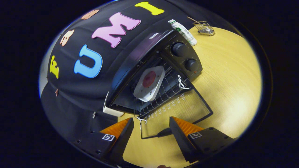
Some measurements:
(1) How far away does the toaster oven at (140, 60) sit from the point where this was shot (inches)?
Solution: About 5.7 inches from the camera.
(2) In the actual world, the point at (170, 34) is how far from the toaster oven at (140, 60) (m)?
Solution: 0.090 metres
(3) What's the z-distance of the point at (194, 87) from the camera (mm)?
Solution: 187 millimetres.
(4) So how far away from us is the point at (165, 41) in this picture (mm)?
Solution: It's about 125 millimetres away.
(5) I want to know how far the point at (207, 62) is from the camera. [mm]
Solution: It's 216 millimetres away.
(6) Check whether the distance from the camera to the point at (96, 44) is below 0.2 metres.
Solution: No
